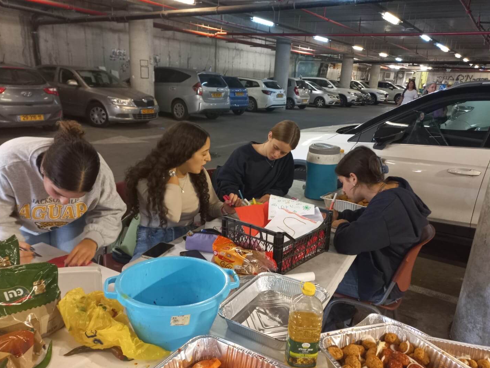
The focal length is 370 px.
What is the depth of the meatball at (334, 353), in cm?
118.2
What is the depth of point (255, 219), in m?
1.931
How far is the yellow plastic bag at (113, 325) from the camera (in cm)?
115.7
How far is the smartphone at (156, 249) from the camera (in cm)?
188.7
